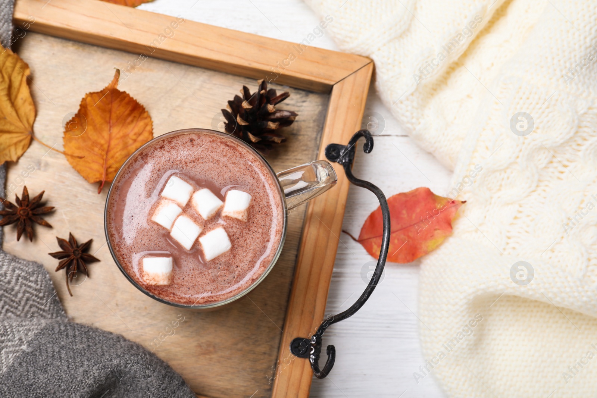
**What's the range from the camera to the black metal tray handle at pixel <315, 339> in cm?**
29.3 centimetres

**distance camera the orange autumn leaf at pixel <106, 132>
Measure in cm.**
32.1 centimetres

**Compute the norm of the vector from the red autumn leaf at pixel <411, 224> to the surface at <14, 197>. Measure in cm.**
23.3 centimetres

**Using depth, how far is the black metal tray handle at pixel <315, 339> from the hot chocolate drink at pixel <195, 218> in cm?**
8.8 centimetres

